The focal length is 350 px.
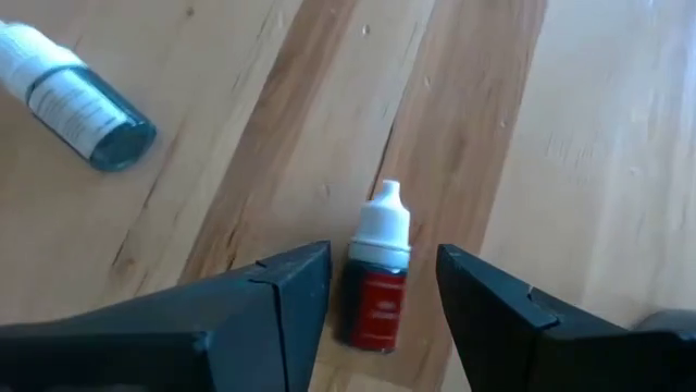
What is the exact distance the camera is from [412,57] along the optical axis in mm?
126

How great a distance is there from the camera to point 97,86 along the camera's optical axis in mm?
87

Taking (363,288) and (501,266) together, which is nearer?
(363,288)

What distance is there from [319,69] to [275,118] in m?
0.023

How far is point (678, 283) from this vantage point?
13.7 cm

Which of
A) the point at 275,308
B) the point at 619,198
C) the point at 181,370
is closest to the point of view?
the point at 181,370

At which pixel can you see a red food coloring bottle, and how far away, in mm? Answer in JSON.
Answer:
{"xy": [378, 285], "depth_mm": 97}

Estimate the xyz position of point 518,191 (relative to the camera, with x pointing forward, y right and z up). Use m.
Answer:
(0.128, 0.060, 0.002)

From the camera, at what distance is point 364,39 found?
0.405 feet

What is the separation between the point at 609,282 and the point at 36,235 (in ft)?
0.616

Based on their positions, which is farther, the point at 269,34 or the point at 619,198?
the point at 619,198

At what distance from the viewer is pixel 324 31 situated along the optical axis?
12.1cm

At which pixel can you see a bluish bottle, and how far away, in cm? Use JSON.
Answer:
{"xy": [75, 93], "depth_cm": 8.4}

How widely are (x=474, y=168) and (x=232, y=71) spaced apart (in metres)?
0.088

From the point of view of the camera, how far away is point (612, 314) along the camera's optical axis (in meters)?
0.129

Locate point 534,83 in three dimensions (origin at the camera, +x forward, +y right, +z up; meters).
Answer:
(0.136, 0.070, 0.044)

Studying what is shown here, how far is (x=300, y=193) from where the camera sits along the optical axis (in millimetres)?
112

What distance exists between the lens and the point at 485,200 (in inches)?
4.91

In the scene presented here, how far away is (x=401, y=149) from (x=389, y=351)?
64 millimetres
